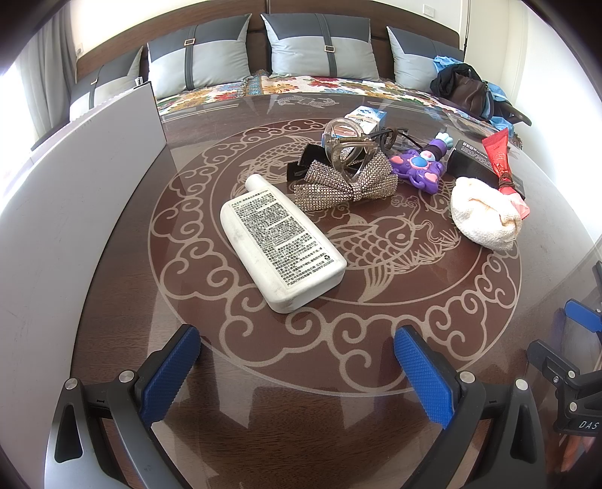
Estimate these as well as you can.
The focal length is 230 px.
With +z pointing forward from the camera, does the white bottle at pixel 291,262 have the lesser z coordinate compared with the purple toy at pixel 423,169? yes
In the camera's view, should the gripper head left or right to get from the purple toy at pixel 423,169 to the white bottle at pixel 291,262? left
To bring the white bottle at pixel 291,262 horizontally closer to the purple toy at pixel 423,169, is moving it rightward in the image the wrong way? no
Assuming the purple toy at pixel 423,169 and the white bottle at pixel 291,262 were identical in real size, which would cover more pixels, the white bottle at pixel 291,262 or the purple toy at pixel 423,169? the white bottle
